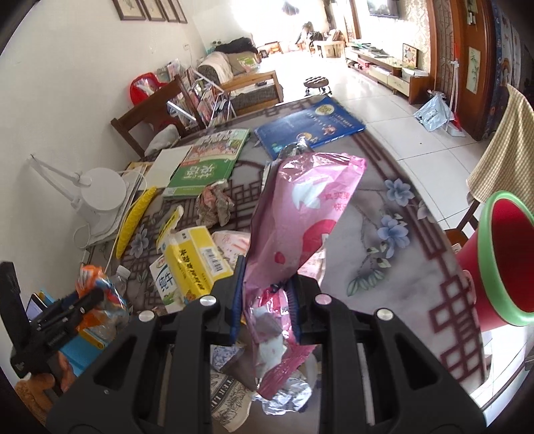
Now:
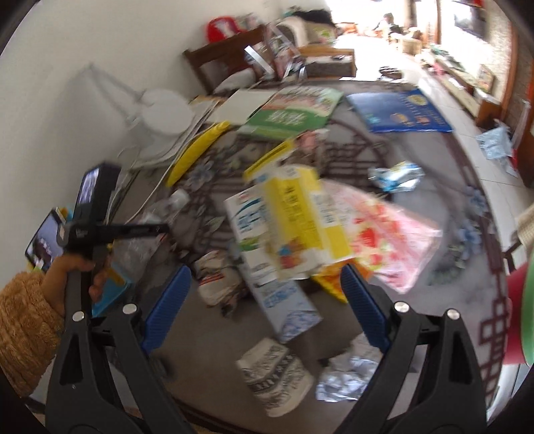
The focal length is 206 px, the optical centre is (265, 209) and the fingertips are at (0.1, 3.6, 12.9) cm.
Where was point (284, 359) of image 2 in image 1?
[224, 383]
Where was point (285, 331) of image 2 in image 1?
[216, 361]
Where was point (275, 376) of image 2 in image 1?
[217, 397]
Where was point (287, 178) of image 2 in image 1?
[180, 242]
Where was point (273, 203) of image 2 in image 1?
[172, 265]
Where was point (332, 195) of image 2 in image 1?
[222, 245]
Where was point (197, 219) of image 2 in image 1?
[143, 283]
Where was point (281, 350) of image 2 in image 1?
[218, 376]
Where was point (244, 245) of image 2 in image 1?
[166, 301]
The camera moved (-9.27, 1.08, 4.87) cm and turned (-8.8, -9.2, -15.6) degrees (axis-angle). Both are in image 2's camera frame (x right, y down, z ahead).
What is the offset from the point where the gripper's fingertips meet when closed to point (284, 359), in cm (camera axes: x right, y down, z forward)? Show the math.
Match in image 1: (224, 383)
Lens distortion: too large to triangulate
Estimated depth ≈ 18.0 cm
Right of the camera ≈ 2.0 cm
Down from the camera ≈ 16.3 cm
From the fingertips = (right, down, depth) - fingertips = (2.0, 16.3, 18.0) - (0.1, 3.6, 12.9) = (1.9, 12.7, 5.1) cm
Would closing now pinch that exact spot? no
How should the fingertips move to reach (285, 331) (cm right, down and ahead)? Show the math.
Match in image 1: (216, 361)
Lens distortion: too large to triangulate
Estimated depth ≈ 18.9 cm
Right of the camera ≈ 2.1 cm
Down from the camera ≈ 12.8 cm
From the fingertips = (right, down, depth) - fingertips = (2.1, 12.8, 18.9) - (0.1, 3.6, 12.9) = (2.0, 9.2, 6.0) cm
Would closing now pinch that exact spot? no
